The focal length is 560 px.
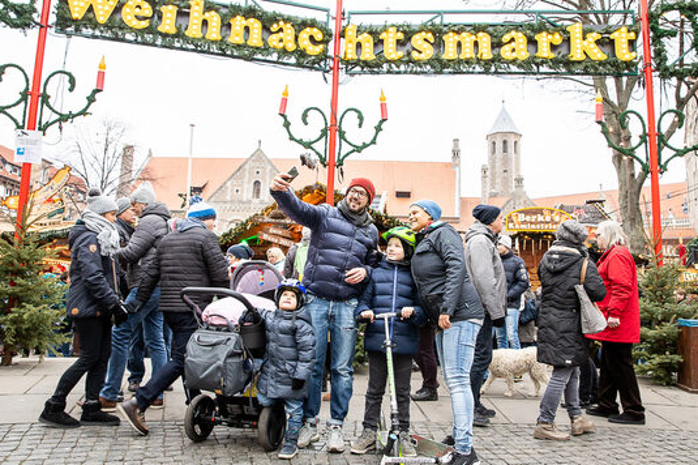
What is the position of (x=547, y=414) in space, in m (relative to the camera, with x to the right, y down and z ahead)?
(1.68, 1.54, 4.74)

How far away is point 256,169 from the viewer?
164 ft

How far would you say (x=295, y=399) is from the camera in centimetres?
412

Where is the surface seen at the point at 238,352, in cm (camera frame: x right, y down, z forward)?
(-78, 83, 396)

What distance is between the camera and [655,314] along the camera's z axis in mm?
7217

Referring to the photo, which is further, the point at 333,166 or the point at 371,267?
the point at 333,166

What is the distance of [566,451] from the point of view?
4406 mm

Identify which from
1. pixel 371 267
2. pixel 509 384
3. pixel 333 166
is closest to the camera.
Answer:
pixel 371 267

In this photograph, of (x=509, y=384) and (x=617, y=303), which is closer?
(x=617, y=303)

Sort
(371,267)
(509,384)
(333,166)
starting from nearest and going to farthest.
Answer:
(371,267) → (509,384) → (333,166)

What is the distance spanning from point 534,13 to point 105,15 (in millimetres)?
6690

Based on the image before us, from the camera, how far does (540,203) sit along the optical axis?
258 ft

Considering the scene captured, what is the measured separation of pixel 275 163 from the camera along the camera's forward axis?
53.6 meters

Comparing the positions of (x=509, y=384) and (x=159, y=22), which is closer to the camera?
(x=509, y=384)

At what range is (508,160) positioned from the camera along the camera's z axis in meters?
76.5

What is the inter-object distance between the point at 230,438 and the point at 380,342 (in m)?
1.48

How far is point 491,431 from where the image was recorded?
4958 mm

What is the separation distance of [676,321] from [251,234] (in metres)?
6.17

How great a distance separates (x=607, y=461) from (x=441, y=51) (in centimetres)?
671

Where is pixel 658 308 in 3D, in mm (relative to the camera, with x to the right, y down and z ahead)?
(4020, 992, 7199)

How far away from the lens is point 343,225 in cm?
438

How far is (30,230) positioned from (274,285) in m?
4.44

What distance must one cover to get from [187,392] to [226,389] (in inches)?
40.9
